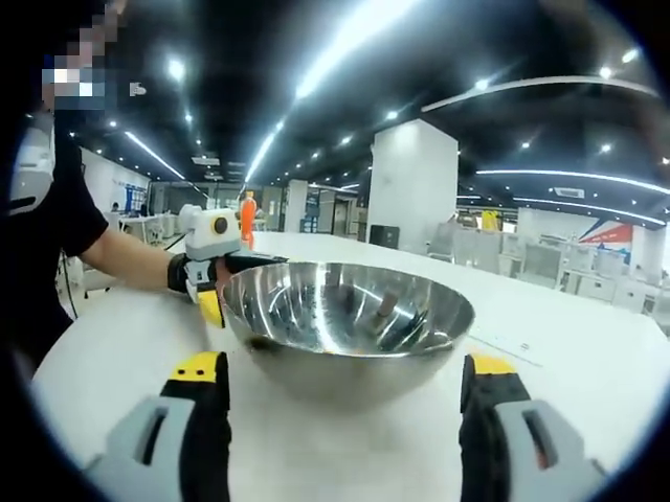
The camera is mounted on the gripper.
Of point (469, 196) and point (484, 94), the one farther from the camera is point (469, 196).
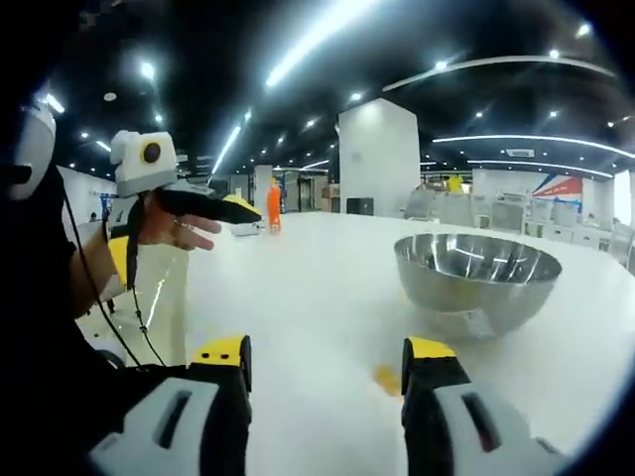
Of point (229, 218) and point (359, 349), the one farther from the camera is point (229, 218).
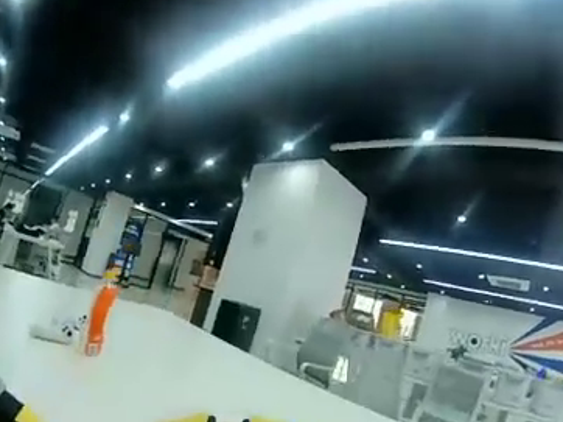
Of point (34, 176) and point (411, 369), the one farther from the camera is point (34, 176).
